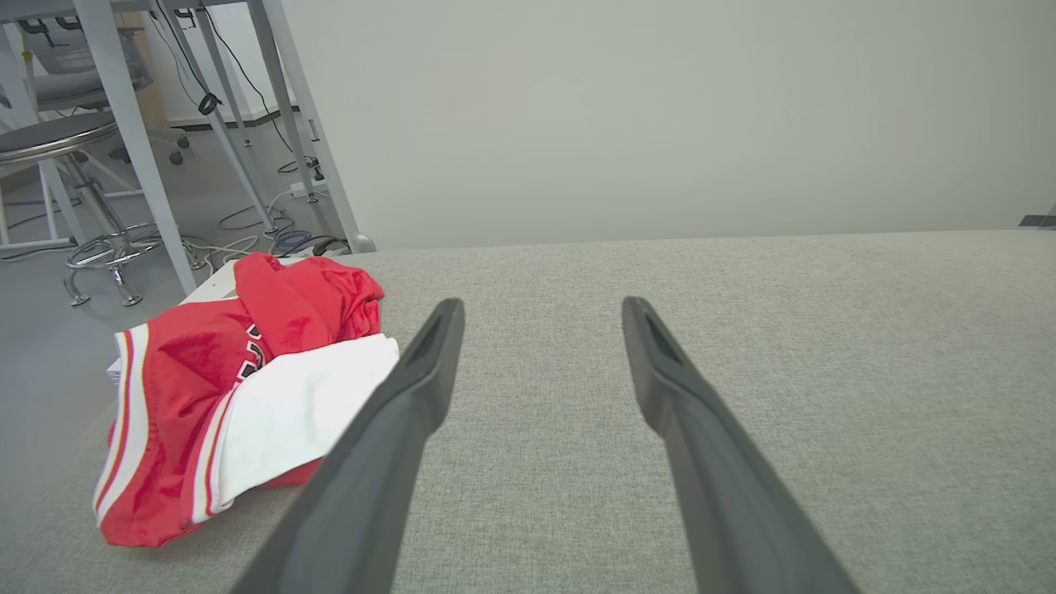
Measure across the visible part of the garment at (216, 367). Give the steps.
Real size: about 23.0 cm
Endpoints: (95, 510), (311, 258)
Size in pixels = sqrt((311 - 95)^2 + (510 - 258)^2) = 332 px
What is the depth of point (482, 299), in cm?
37.4
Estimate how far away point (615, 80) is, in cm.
55.4
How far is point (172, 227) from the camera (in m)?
0.93
